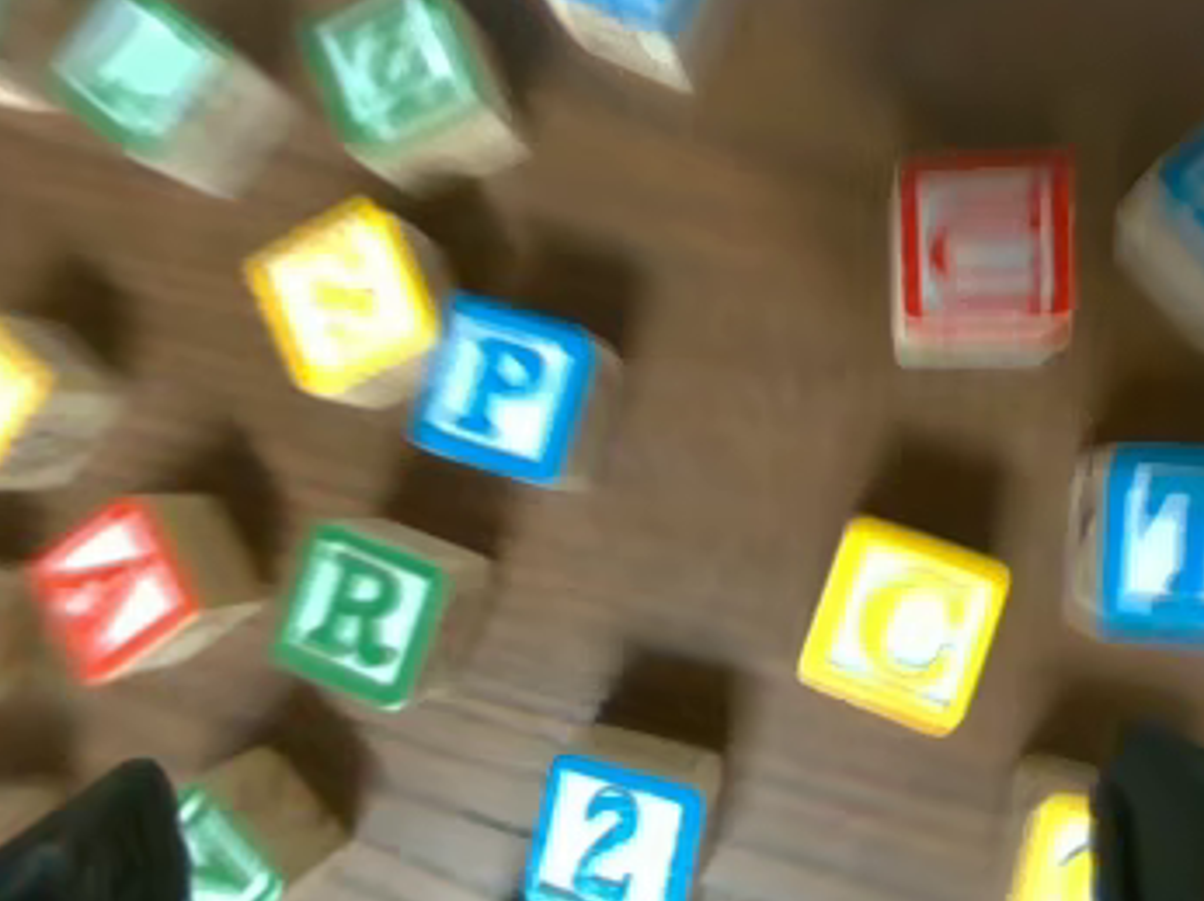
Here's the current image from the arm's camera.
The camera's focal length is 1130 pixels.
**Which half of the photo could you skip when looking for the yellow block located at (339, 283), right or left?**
Right.

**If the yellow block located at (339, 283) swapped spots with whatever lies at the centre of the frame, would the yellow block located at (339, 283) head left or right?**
Right.

